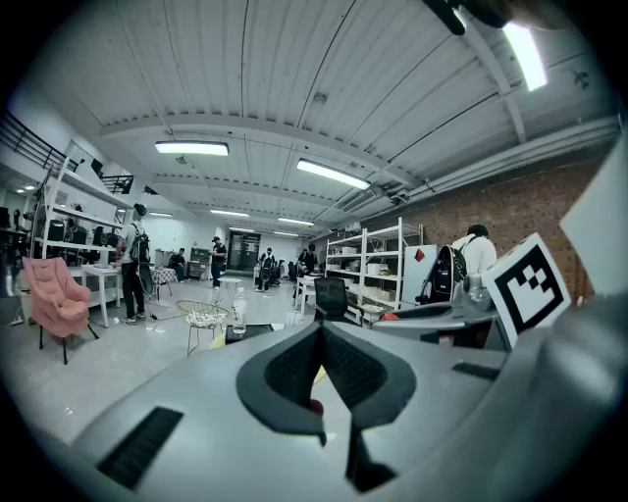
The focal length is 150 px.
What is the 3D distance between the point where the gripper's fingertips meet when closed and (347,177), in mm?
2404

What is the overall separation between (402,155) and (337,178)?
110.4 centimetres

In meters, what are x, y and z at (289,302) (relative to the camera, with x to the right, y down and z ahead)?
(-0.704, 1.511, 3.919)

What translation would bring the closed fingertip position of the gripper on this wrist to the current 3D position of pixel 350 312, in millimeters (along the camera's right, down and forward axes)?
(851, 1512, 3262)

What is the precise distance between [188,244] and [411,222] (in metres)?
6.890

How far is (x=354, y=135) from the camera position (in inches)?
67.61

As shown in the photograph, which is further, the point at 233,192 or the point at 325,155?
the point at 233,192

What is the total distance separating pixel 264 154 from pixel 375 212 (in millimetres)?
2914

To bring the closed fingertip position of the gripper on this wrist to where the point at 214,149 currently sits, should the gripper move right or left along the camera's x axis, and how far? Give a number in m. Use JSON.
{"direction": "left", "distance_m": 1.368}

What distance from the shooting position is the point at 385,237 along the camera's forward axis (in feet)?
9.942

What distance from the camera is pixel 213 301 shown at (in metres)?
3.038

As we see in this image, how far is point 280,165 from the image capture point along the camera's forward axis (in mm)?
2558

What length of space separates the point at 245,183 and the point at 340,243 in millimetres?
2934

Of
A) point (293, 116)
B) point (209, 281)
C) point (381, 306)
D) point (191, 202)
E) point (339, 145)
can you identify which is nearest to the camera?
point (293, 116)

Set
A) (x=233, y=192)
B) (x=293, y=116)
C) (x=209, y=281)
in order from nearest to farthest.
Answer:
(x=293, y=116) < (x=233, y=192) < (x=209, y=281)

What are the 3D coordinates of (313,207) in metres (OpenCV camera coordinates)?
(-0.058, -1.250, 4.433)

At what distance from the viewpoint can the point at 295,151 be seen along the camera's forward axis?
7.107 ft

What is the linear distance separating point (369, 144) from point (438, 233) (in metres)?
1.844

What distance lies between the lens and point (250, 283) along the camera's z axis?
18.194ft

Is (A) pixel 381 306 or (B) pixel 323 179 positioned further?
(B) pixel 323 179

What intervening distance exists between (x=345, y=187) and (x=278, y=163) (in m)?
1.553

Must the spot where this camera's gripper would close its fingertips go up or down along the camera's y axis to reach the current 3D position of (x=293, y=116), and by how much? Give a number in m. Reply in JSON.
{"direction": "up", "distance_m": 1.703}

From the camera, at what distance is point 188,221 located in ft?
14.734

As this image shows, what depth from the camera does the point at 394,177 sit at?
2.221 metres

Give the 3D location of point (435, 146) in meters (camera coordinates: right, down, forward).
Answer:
(1.725, -1.467, 1.527)

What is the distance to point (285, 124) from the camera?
5.266 feet
